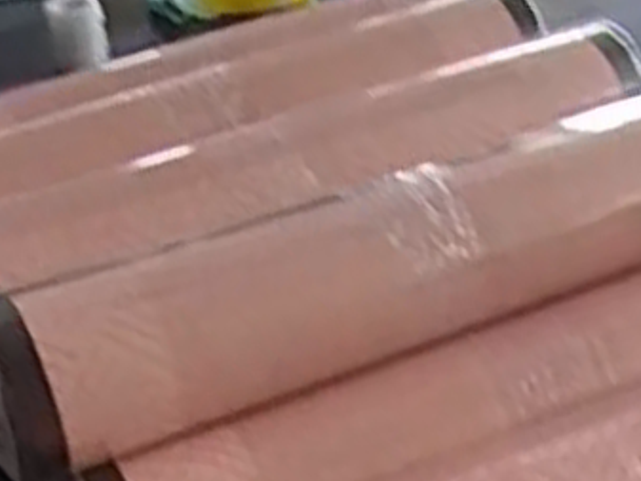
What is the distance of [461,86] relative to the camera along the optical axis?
2.877 ft

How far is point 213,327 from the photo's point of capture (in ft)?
2.369

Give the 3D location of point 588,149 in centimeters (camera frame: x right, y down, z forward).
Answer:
(15.3, -5.2, 81.2)

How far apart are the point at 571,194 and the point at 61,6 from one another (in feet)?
2.350

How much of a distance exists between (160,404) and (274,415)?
0.061 meters

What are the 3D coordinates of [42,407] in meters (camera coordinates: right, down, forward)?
(-0.132, 0.080, 0.685)

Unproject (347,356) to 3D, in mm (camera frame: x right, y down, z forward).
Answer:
(14, 60, 749)

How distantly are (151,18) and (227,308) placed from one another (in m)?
0.874

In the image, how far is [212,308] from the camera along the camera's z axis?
0.723m

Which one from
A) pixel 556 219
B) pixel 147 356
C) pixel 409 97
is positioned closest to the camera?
pixel 147 356

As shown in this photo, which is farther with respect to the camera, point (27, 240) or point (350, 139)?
point (350, 139)

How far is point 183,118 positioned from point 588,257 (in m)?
0.262

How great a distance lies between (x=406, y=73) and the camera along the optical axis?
89.4 centimetres

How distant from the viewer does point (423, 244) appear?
75.2 centimetres

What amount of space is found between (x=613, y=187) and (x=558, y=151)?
0.037 metres

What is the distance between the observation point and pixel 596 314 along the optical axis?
785mm

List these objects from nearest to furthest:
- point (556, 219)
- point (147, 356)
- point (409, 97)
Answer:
point (147, 356) → point (556, 219) → point (409, 97)

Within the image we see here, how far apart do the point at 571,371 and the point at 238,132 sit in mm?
245

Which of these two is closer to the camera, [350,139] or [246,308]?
[246,308]

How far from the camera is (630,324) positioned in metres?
0.780

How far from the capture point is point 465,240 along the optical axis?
0.761 m

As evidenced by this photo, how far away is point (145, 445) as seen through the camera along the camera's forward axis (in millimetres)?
715

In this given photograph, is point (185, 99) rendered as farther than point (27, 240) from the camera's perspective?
Yes
